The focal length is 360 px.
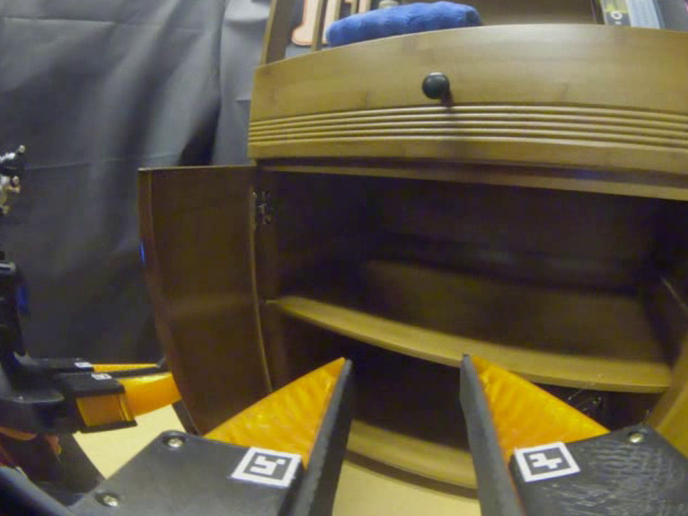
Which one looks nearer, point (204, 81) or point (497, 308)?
point (497, 308)

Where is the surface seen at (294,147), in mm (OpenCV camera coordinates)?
(-58, -136, 372)

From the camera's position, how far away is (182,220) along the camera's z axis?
0.350 meters

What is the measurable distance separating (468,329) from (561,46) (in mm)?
346

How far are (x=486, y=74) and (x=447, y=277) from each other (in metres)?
0.392

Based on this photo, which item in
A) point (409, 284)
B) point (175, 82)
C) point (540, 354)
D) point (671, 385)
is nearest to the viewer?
point (671, 385)

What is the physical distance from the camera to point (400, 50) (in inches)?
11.10

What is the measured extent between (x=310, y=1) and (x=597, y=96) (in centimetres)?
87.8

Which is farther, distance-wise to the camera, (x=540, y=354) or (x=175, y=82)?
(x=175, y=82)

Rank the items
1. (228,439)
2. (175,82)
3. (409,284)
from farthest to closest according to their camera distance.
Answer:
(175,82) > (409,284) > (228,439)

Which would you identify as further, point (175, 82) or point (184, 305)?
point (175, 82)

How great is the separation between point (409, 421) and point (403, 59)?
23.30 inches

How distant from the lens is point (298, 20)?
73.1 centimetres

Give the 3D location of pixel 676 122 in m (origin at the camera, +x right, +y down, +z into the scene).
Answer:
(0.233, -0.103, 0.149)

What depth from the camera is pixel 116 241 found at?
741 millimetres

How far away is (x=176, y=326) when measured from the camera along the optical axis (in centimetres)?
35.4

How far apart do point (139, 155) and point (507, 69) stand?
83.6 cm

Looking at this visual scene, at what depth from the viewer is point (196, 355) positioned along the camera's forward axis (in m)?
0.377

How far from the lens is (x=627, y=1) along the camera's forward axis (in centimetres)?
20.2

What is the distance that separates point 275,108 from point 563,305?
48.0cm

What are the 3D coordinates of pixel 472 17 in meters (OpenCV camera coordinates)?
(0.128, -0.292, 0.278)

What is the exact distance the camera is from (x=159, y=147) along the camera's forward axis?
30.06 inches

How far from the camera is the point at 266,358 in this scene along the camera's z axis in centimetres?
46.5
